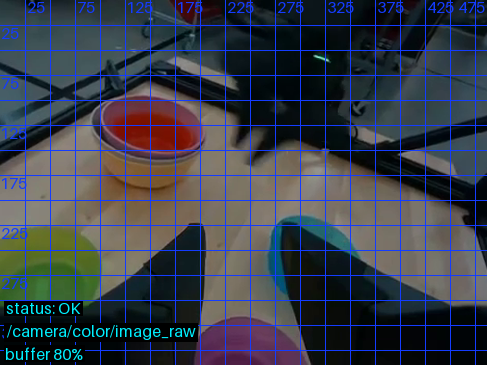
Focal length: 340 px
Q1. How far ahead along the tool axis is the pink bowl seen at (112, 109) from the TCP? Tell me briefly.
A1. 15.8 in ahead.

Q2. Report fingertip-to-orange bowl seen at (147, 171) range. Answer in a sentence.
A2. It's 14.5 in.

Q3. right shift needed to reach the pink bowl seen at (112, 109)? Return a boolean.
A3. False

